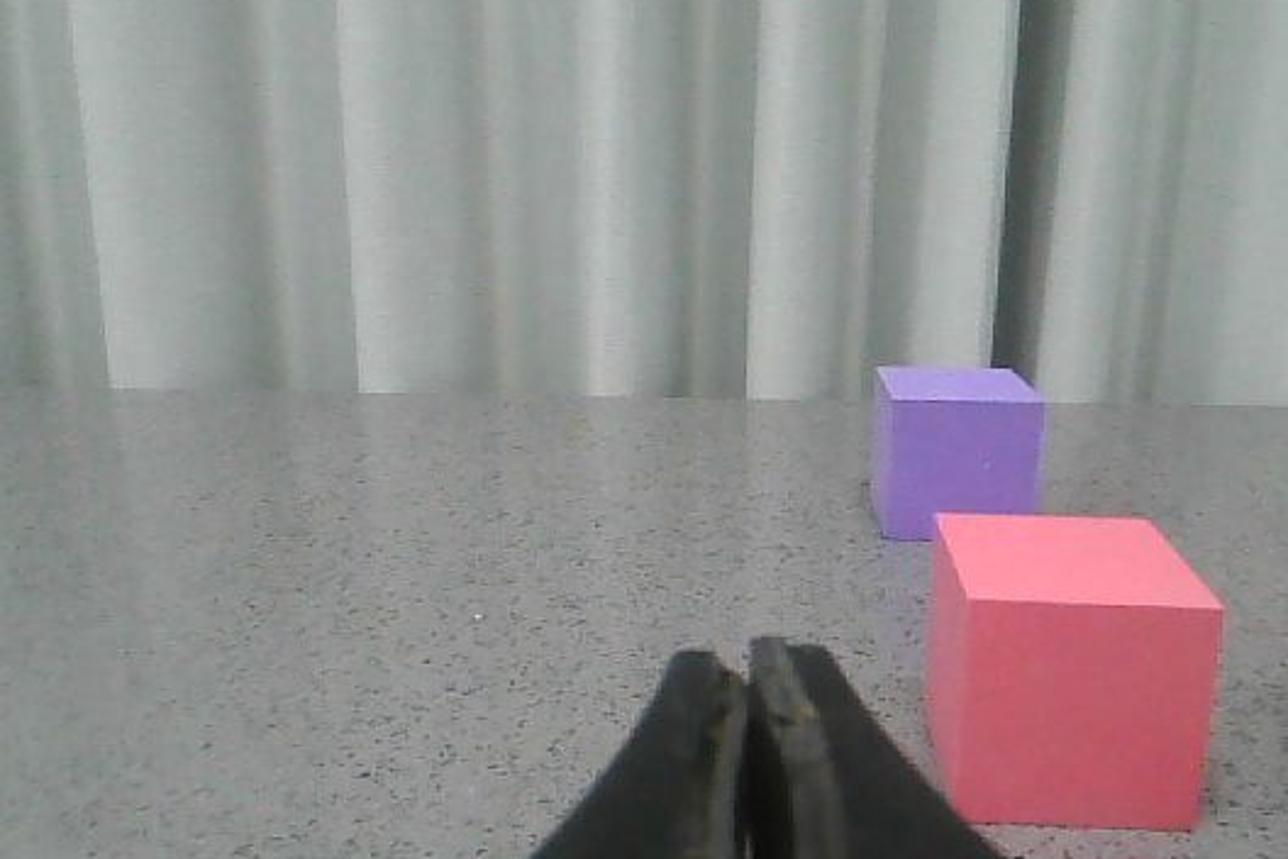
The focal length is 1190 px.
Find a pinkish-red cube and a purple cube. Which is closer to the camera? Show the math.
Pinkish-red cube: pixel (1074, 630), depth ≈ 28.2 cm
Purple cube: pixel (962, 430), depth ≈ 47.4 cm
Comparison: 28.2 < 47.4
Answer: pinkish-red cube
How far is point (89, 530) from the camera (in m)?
0.48
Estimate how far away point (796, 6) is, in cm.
64.6
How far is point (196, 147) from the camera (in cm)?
67.7
